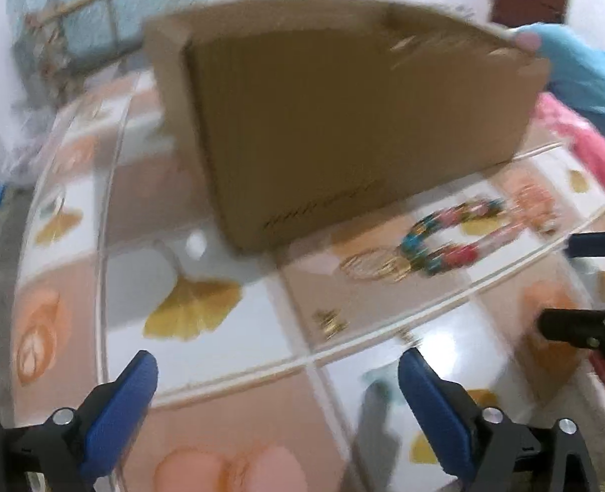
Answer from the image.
lens-to-point [341, 374] distance (millimeters): 122
box pixel: [351, 126]
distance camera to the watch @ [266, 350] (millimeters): not visible
